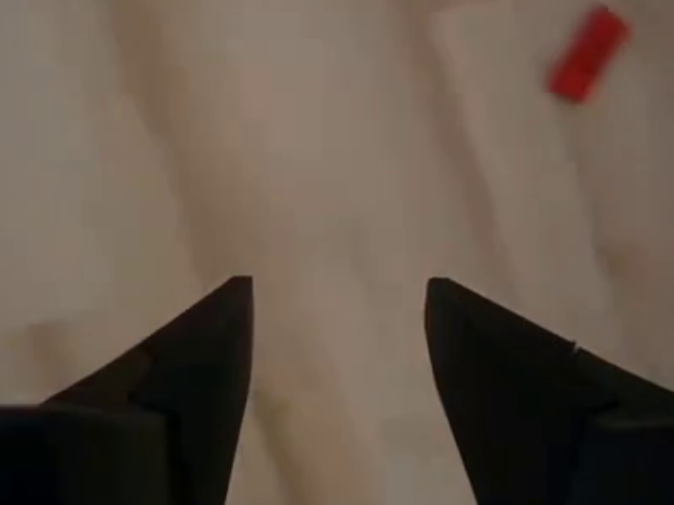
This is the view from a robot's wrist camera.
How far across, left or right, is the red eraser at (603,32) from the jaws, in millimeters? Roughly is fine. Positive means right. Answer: 140
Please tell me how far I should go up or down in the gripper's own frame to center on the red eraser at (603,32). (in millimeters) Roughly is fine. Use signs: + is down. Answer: -47
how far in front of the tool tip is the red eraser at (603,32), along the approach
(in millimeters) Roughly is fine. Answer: 189
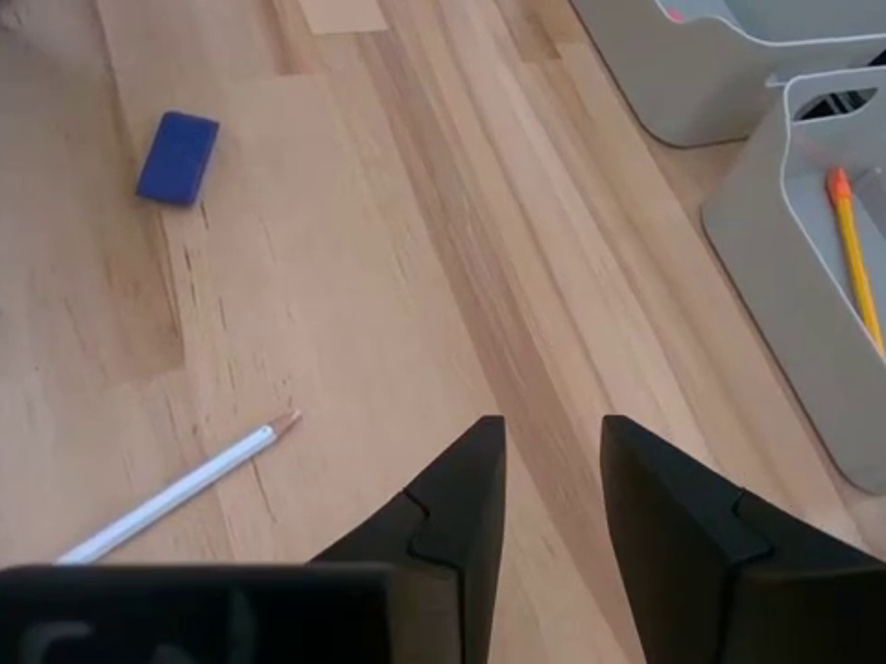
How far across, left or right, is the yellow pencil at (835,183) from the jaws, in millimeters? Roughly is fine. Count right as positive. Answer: 188
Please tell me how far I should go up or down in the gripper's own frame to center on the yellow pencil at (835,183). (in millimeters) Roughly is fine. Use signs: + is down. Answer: -17
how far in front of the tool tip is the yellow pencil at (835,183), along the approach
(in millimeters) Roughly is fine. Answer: 272
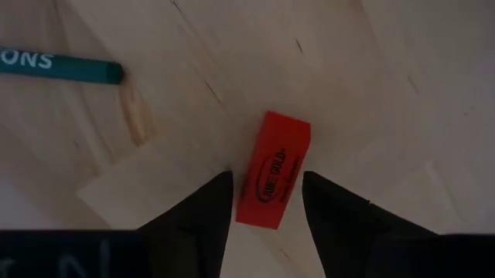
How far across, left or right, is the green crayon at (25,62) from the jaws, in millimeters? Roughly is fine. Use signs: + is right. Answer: -78
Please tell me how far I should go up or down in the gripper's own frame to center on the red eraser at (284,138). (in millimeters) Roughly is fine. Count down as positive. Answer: -22
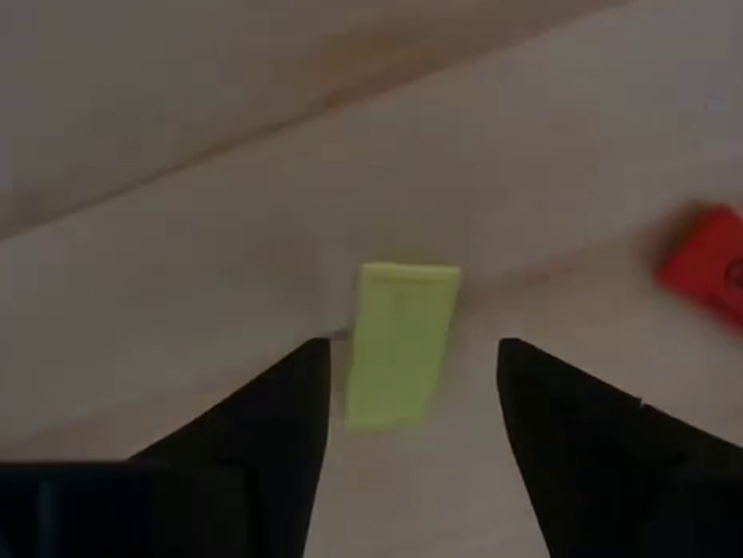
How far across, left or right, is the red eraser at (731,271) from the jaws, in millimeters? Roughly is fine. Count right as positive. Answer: 75
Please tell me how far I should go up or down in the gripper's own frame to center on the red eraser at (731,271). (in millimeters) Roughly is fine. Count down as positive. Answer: -14
